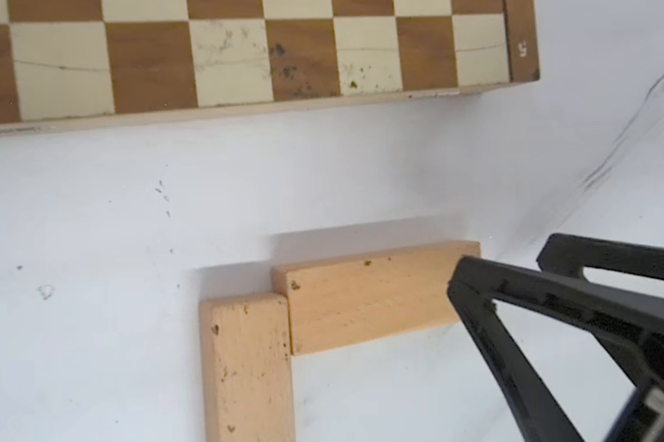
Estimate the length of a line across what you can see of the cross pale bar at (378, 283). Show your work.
True size ~ 3.1 cm
Opposite edges: (374, 252), (387, 337)
Apparent size = sqrt((387 - 374)**2 + (337 - 252)**2) = 86 px
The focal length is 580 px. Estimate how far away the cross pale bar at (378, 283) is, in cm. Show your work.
Distance = focal length * true size / apparent size = 580 * 3.1 / 86 = 20.9 cm
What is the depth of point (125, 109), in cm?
16.9
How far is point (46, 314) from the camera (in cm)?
18.8
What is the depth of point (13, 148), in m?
0.184
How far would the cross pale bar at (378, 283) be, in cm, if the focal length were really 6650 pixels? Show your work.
Distance = focal length * true size / apparent size = 6650 * 3.1 / 86 = 239.7 cm
